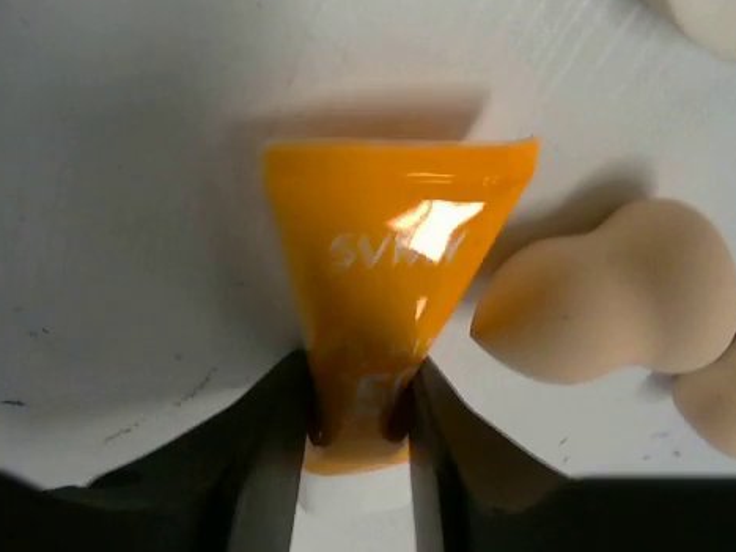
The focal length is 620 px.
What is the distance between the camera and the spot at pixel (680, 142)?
I'd estimate 0.136 meters.
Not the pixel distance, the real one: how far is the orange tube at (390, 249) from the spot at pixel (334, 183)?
My estimate is 0.015 meters.
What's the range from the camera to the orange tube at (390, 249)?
It's about 0.097 meters away.
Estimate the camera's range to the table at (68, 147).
That's 0.092 meters.
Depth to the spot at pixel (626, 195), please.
About 0.143 meters from the camera.
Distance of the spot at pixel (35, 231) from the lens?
Its depth is about 0.101 meters.
